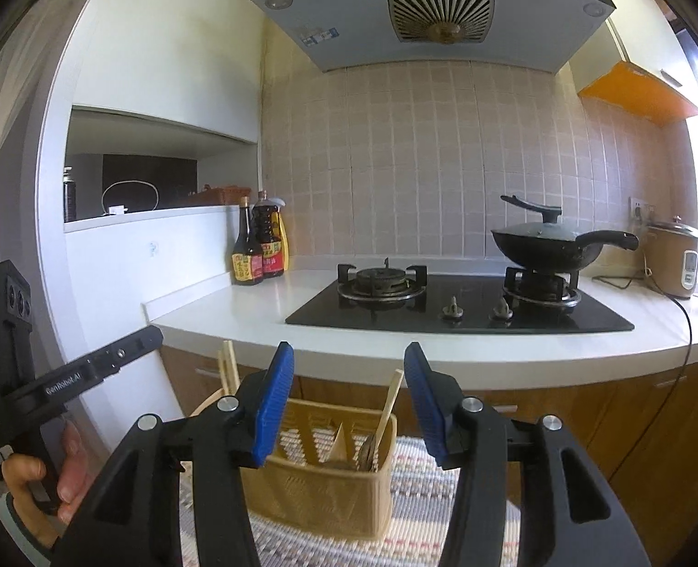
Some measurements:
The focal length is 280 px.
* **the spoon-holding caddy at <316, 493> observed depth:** 7 in
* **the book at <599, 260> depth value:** Book not visible
